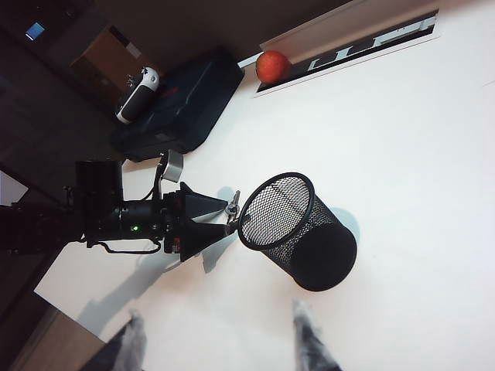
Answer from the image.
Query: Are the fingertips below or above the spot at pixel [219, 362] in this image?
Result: above
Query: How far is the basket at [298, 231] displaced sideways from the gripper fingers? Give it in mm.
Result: right 46
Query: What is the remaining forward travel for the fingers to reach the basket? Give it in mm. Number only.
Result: 184
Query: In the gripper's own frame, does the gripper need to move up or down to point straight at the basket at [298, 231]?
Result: down
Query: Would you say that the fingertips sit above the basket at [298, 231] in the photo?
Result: no
